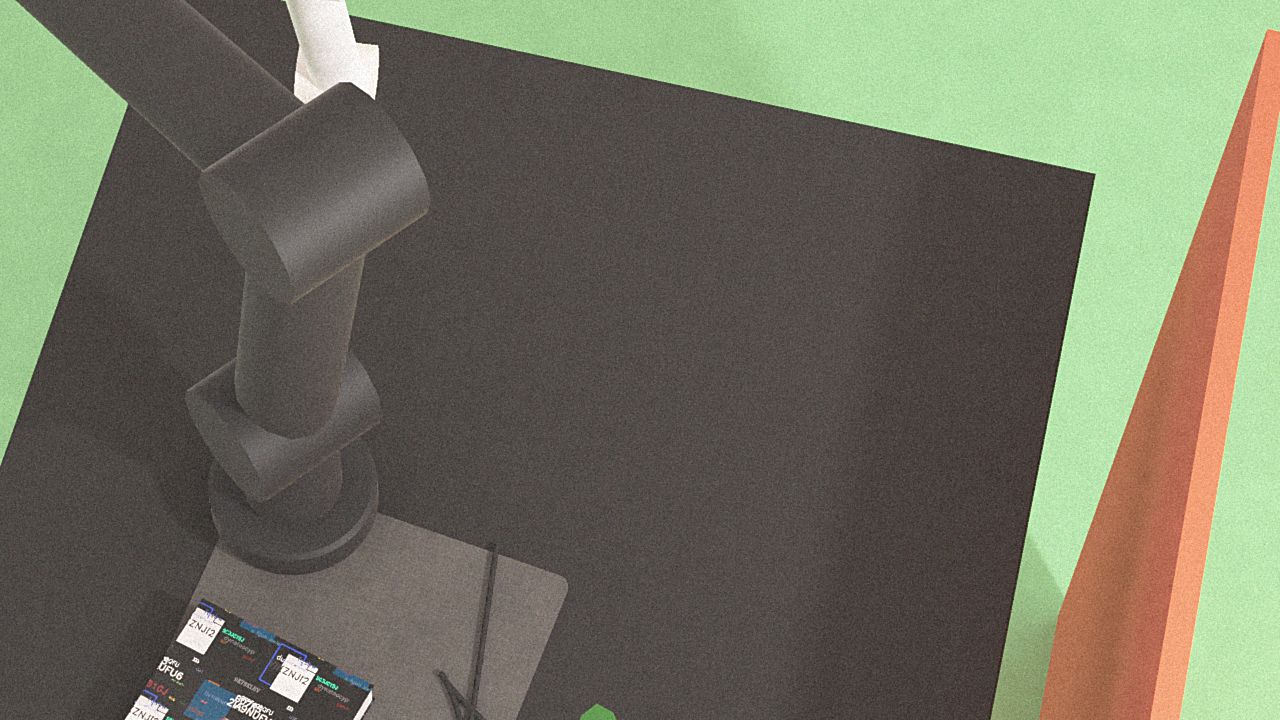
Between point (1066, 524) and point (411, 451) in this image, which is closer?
point (411, 451)

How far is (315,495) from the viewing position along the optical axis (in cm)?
266.5

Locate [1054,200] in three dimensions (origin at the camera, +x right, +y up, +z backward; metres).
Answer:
(0.347, 0.134, -2.905)

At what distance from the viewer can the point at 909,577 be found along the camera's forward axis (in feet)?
8.979

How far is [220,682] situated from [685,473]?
409 mm

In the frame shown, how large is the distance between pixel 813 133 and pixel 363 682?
2.069 ft

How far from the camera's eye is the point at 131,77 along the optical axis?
2.310 metres

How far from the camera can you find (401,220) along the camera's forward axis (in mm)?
2214

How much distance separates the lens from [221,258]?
2849mm

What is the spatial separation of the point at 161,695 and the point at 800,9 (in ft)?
5.455

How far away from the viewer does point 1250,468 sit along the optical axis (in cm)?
379.6

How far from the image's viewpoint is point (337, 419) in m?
2.572

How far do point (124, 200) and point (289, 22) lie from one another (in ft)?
0.722

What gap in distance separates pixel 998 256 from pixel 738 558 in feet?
1.167

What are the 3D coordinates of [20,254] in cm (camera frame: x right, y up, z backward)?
(-69.0, 11.8, -386.4)

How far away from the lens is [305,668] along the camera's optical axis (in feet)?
8.698

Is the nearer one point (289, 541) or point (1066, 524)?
point (289, 541)

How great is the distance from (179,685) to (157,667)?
0.143ft

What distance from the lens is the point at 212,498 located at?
8.886ft

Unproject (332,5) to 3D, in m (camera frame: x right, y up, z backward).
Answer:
(-0.222, 0.255, -2.498)
